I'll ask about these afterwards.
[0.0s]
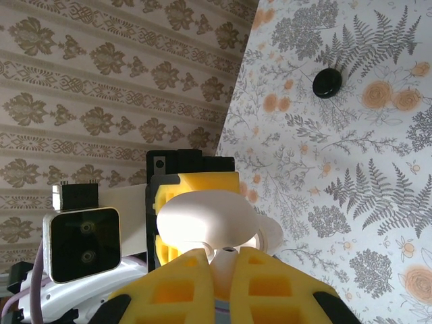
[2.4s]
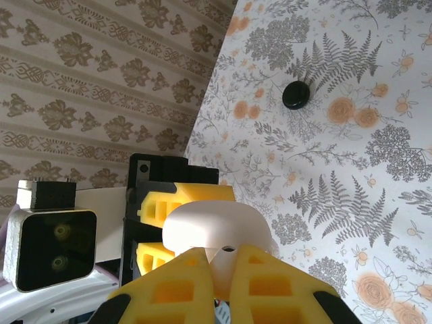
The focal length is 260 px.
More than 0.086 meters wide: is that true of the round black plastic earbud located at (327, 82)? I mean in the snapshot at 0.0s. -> No.
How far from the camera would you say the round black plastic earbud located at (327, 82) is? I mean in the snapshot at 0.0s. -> 0.423 meters.
